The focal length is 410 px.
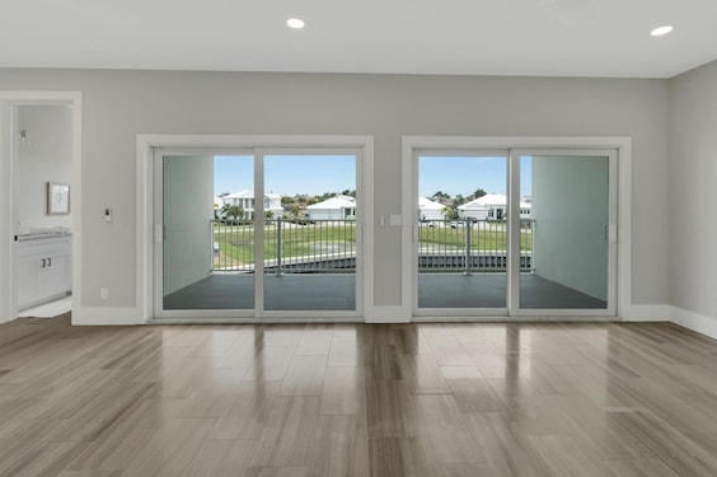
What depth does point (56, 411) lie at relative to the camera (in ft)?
8.70

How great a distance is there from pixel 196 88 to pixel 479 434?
172 inches

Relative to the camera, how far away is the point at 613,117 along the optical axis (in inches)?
184

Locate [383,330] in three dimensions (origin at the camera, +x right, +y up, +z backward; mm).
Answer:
(272, -984, -4451)

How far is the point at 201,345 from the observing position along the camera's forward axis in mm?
3959

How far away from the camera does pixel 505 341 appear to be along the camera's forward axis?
13.2ft

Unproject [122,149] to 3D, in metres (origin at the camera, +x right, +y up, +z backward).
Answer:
(-2.63, 1.00, -4.62)

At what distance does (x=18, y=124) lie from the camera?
527cm

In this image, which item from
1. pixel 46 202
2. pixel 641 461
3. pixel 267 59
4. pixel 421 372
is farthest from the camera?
pixel 46 202

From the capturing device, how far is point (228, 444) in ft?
7.40

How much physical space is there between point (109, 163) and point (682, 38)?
5.82 metres

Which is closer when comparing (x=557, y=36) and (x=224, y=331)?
(x=557, y=36)

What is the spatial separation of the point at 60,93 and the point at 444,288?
5052 millimetres

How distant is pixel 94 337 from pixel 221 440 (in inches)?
107

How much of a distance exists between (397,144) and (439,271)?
1.70 m

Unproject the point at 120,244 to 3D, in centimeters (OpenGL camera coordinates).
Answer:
(-266, -7, -464)

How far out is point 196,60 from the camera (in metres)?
4.25

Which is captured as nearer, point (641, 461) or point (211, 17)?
point (641, 461)

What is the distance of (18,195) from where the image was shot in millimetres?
5043

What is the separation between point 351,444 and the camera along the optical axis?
2.25m

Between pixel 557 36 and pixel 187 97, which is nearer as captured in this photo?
pixel 557 36

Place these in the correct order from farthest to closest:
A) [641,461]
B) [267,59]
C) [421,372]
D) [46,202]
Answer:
[46,202]
[267,59]
[421,372]
[641,461]

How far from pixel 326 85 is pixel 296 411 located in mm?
3447
